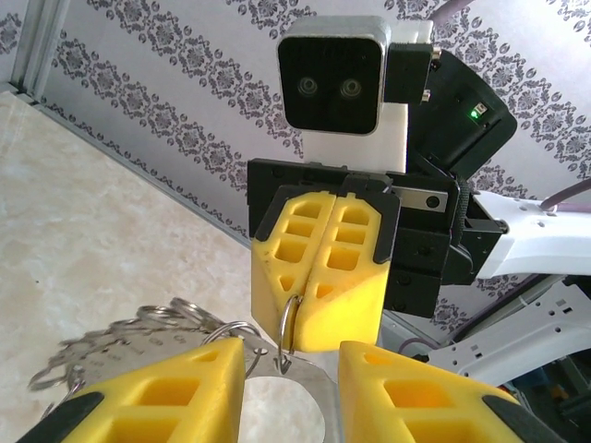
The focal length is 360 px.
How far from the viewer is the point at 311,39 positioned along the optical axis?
13.6 centimetres

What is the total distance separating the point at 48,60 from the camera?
2.101 ft

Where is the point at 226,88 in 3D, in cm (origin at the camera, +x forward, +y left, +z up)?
(63.1, 10.9, 23.8)

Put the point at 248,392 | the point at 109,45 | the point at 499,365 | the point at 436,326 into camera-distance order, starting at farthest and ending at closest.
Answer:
the point at 436,326 > the point at 109,45 > the point at 248,392 > the point at 499,365

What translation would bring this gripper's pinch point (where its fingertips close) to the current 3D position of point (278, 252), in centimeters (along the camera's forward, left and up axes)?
(4.0, 0.5, 2.4)

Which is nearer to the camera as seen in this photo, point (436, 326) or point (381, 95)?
point (381, 95)

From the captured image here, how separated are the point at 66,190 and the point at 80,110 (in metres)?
0.249

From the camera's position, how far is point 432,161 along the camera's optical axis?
22.6cm

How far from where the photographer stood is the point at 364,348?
0.084 m

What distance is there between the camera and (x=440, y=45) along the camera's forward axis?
554 millimetres

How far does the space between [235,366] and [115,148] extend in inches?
28.86

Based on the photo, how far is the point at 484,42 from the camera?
0.545 m

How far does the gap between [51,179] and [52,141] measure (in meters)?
0.092

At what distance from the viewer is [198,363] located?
0.077 metres

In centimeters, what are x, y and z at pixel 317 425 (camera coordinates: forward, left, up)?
(48.6, -3.8, -27.2)

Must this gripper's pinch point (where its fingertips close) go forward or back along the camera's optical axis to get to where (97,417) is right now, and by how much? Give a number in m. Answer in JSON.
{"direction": "back", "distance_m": 0.036}

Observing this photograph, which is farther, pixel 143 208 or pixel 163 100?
pixel 163 100

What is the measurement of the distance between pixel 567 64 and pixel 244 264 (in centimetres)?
59.7

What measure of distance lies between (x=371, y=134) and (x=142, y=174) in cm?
60.3

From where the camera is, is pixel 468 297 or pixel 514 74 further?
pixel 468 297

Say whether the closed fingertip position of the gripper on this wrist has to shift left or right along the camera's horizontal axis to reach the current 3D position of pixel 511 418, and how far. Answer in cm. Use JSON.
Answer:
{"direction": "right", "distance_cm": 3.5}

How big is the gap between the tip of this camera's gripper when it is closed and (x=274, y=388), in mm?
439

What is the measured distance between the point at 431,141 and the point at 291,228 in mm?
128

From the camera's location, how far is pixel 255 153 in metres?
0.681

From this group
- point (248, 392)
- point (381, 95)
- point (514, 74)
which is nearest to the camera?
point (381, 95)

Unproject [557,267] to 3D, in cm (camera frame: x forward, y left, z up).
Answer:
(29.8, -22.2, -3.5)

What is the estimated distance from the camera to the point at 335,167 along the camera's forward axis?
0.176 meters
